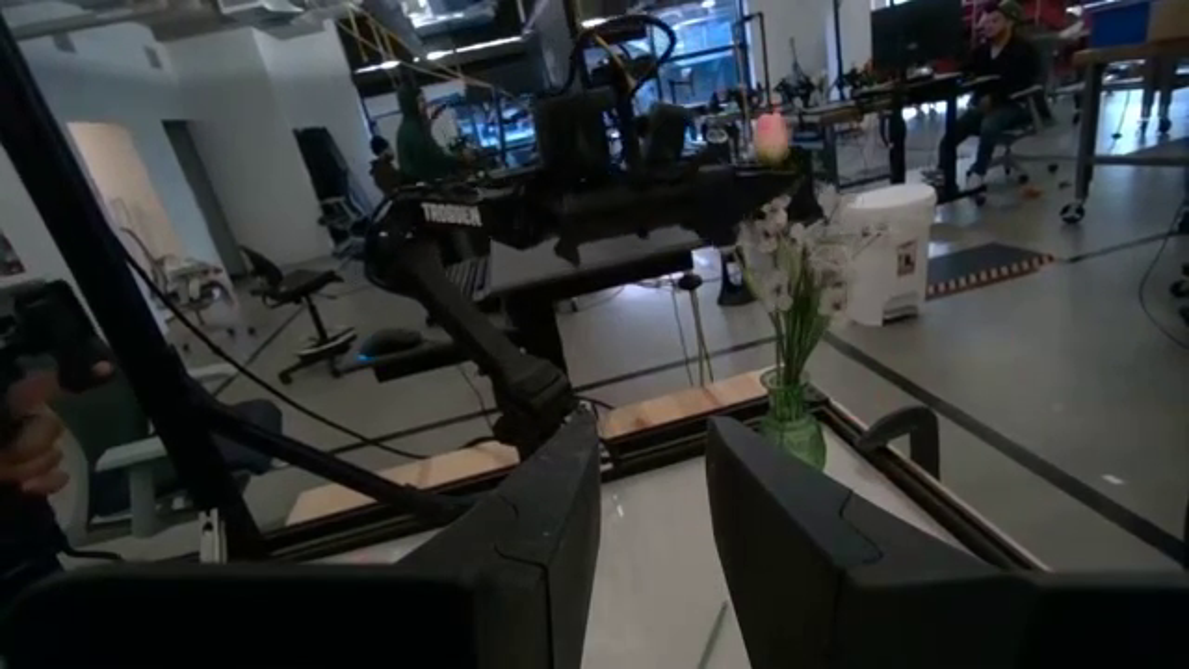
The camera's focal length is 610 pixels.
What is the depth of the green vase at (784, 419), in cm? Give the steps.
Actual size ≈ 5.6 cm
Edge pixels: (762, 419), (816, 419)
Size in the image = 816 − 762 = 54 px
Distance from the camera = focal length × actual size / size in the image = 610 × 5.6 / 54 = 63.3 cm
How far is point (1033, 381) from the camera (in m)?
2.309
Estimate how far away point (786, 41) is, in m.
5.106
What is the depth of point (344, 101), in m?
5.338
